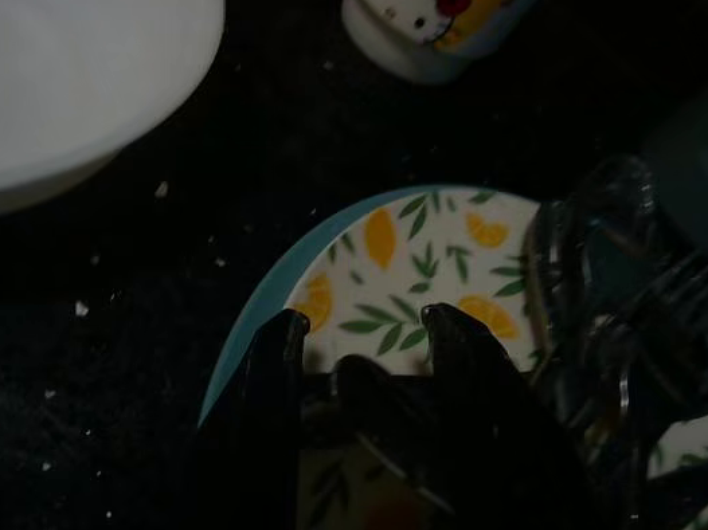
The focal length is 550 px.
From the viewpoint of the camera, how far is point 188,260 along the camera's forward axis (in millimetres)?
162

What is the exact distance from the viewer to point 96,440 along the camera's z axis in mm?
129

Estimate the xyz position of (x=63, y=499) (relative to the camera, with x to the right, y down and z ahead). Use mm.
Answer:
(-65, 52, 121)

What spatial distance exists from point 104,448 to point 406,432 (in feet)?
0.244

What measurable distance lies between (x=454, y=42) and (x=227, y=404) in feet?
0.646

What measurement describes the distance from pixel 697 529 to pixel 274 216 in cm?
16.4

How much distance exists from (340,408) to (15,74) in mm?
145

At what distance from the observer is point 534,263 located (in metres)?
0.189

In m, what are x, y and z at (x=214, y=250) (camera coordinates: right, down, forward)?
(-0.043, -0.005, 0.167)

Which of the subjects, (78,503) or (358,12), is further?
(358,12)

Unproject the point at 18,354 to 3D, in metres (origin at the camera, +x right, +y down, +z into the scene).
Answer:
(-0.081, 0.022, 0.130)

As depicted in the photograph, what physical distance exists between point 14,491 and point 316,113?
158 mm

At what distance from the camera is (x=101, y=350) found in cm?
13.9

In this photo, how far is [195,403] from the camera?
143mm

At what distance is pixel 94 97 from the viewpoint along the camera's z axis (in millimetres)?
163

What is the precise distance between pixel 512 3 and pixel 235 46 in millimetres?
110

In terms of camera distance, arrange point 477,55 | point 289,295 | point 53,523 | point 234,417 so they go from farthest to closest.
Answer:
point 477,55 > point 289,295 > point 53,523 > point 234,417

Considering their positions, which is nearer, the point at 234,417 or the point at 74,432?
the point at 234,417

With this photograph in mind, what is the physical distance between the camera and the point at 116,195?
0.533 feet

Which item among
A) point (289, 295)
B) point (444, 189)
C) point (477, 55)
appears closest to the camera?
point (289, 295)

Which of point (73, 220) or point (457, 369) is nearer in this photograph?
point (457, 369)

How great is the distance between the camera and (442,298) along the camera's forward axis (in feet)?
0.585

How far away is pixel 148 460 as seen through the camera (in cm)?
13.2
